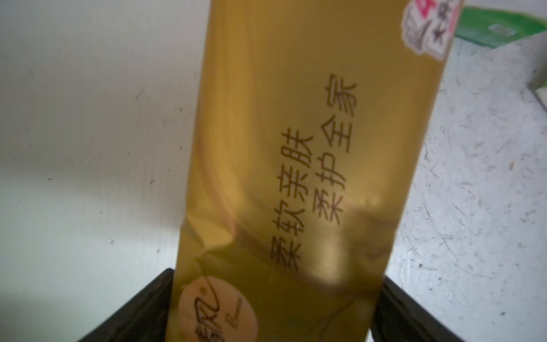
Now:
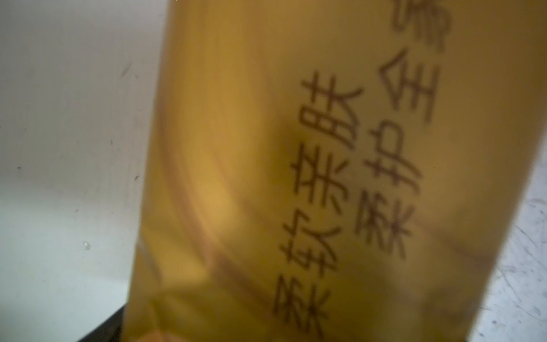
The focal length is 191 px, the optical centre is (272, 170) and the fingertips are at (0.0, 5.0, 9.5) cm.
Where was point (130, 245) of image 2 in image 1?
[147, 238]
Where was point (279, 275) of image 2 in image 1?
[272, 236]
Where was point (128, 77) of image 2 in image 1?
[141, 100]
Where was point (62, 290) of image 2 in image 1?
[91, 279]
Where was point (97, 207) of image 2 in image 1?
[118, 208]
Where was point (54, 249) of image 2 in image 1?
[82, 246]
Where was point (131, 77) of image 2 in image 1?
[143, 100]
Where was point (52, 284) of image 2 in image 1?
[82, 275]
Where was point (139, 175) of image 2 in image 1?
[155, 180]
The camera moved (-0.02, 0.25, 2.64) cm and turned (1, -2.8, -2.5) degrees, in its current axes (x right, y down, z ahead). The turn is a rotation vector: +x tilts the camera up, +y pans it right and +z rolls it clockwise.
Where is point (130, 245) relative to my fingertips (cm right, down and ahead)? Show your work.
Match in image 1: (147, 238)
Lens distortion: small
Corrected for the turn = (147, 238) rotated by (-1, 2.8, 2.5) degrees = (156, 234)
Disparity in x = 156 - 130 = 26 px
Pixels from centre = 156 - 272 = -116 px
Depth = (focal length · move right - pixels from centre · move ahead) / disparity = (191 · (-0.02) - (-116) · 2.64) / 26 = (-3.82 - (-306.24)) / 26 = 302.42 / 26 = 11.6 cm
Right of the camera ≈ -8.7 cm
Down from the camera ≈ 4.3 cm
From the fingertips = (right, down, depth) - fingertips = (-8.7, 4.3, 11.6) - (0.0, 5.0, 9.5) = (-8.7, -0.7, 2.1) cm
Would the fingertips close on that exact spot? no
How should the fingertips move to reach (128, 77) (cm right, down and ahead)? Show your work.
Match in image 1: (141, 100)
Lens distortion: small
Corrected for the turn = (141, 100) rotated by (-1, 2.8, 2.5) degrees = (158, 101)
Disparity in x = 158 - 128 = 30 px
Pixels from centre = 158 - 272 = -114 px
Depth = (focal length · move right - pixels from centre · move ahead) / disparity = (191 · (-0.02) - (-114) · 2.64) / 30 = (-3.82 - (-300.96)) / 30 = 297.14 / 30 = 9.9 cm
Right of the camera ≈ -7.5 cm
Down from the camera ≈ -4.5 cm
From the fingertips = (right, down, depth) - fingertips = (-7.5, -4.5, 9.9) - (0.0, 5.0, 9.5) = (-7.5, -9.5, 0.4) cm
Would the fingertips close on that exact spot? no
